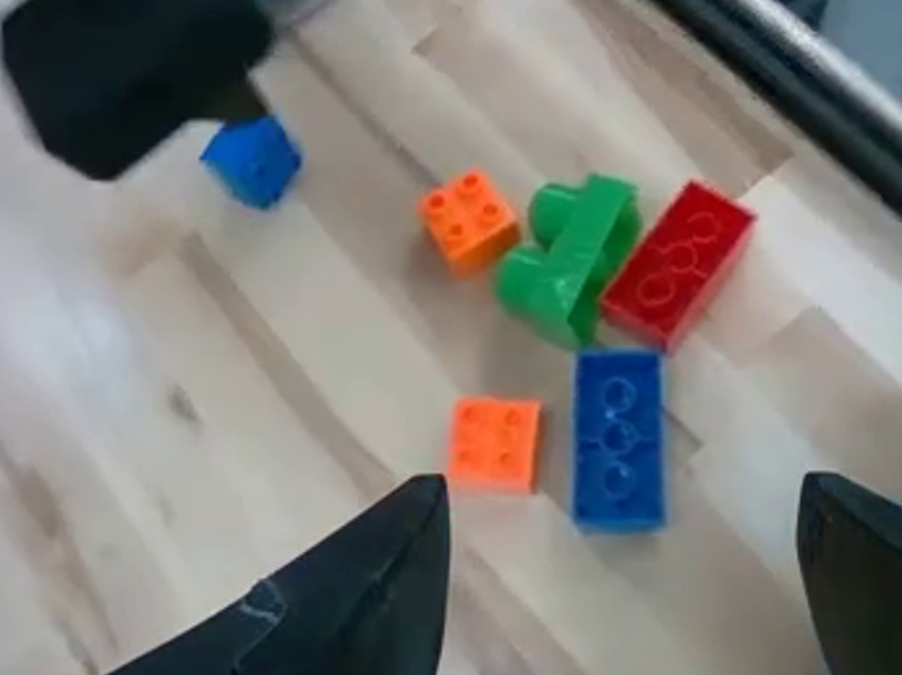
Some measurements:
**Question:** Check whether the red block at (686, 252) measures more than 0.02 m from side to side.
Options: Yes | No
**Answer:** Yes

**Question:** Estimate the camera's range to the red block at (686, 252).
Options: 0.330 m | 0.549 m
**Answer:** 0.330 m

